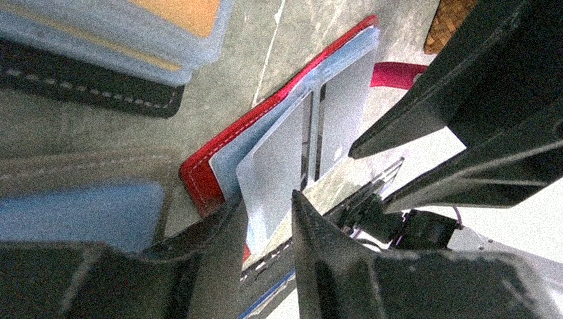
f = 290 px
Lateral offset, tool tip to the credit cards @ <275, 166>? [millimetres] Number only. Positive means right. +3
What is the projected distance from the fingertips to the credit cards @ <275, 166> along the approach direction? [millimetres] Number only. 13
